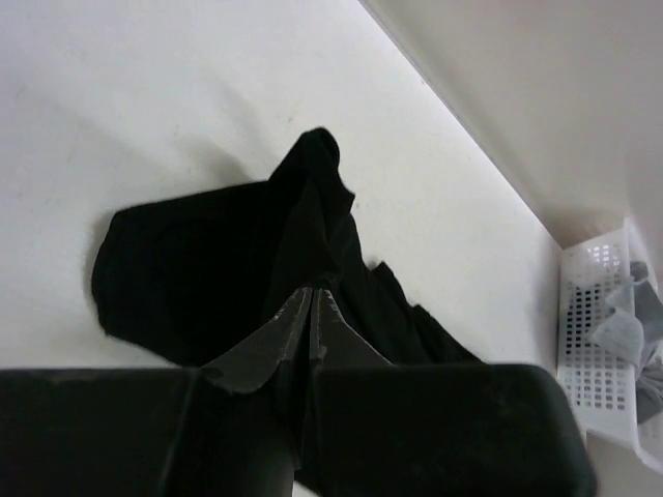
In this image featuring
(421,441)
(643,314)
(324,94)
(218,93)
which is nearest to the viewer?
(421,441)

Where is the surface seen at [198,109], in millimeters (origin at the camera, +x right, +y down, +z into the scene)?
(-81, -94, 260)

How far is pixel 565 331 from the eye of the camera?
621 mm

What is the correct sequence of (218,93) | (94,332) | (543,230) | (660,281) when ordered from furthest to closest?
(660,281), (543,230), (218,93), (94,332)

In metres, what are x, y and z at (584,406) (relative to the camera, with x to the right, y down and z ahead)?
(0.363, 0.212, 0.556)

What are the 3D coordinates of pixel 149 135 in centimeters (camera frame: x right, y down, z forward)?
(-10.2, -7.0, 23.6)

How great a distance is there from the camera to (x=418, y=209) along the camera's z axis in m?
0.414

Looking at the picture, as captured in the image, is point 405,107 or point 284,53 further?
point 405,107

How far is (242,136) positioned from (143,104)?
0.067 metres

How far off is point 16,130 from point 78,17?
76 mm

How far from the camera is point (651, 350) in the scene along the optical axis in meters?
0.640

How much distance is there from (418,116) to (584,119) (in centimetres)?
22.3

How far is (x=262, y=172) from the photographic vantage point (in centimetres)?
28.8

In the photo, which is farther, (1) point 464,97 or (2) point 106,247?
(1) point 464,97

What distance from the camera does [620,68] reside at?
421 mm

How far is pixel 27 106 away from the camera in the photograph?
0.646 ft

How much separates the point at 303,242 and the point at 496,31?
14.22 inches

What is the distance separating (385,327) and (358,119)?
0.188 meters

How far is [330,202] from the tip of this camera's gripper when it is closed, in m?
0.099

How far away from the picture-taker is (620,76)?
42.8 cm

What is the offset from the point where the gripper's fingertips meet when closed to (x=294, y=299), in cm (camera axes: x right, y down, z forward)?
(-0.4, -0.2, -2.2)

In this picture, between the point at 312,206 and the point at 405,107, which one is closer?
the point at 312,206

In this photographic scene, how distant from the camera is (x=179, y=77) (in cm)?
25.4

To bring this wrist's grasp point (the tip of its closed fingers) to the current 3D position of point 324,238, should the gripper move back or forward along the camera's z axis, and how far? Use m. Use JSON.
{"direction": "forward", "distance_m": 0.068}

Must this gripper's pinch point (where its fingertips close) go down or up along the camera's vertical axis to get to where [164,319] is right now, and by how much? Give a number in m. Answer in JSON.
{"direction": "down", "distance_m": 0.020}

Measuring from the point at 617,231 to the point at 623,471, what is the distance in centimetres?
40.3

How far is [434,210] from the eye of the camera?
436 millimetres
